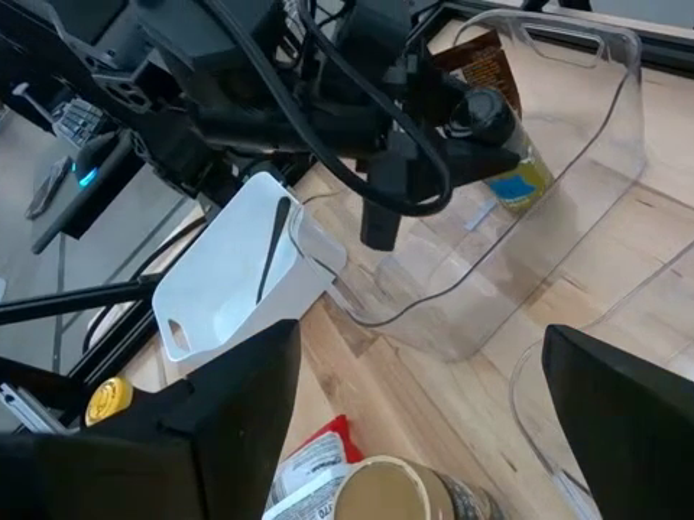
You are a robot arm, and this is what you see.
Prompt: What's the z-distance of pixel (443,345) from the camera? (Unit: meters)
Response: I'd say 0.359 m.

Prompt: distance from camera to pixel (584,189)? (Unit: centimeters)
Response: Maybe 36.4 cm.

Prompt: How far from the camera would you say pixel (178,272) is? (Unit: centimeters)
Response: The depth is 55.2 cm.

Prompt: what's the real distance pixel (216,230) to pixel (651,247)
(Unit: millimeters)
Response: They're about 437 mm apart.

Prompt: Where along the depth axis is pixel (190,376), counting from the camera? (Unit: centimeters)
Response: Roughly 7.8 cm from the viewpoint.

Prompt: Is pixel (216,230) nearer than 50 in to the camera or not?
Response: yep

